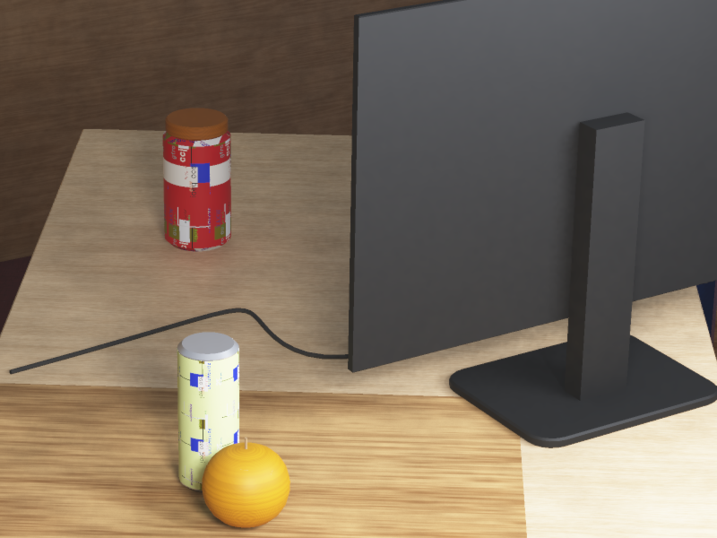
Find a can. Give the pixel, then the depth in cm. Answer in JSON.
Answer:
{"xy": [206, 402], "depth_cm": 199.8}

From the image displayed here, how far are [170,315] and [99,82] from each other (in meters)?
2.55

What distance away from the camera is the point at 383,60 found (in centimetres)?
197.2

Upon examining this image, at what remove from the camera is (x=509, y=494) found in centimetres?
204.5

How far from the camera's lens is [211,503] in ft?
6.43

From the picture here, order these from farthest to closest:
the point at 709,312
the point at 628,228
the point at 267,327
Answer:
the point at 709,312
the point at 267,327
the point at 628,228

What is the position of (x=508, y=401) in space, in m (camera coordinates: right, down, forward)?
(0.141, 0.124, 2.194)

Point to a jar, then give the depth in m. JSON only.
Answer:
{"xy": [197, 179], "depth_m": 2.504}

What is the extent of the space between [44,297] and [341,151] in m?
0.55

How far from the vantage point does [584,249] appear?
2.14m

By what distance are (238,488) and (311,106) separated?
3280 mm

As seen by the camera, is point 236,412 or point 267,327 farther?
point 267,327

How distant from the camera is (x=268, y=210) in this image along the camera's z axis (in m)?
2.66

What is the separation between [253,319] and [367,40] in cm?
50.2

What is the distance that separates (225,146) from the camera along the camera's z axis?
8.233 ft

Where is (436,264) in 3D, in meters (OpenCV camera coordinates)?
(0.070, -0.004, 2.080)

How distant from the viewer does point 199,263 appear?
2513 millimetres

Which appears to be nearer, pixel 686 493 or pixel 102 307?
pixel 686 493

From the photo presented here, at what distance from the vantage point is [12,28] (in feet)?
15.51
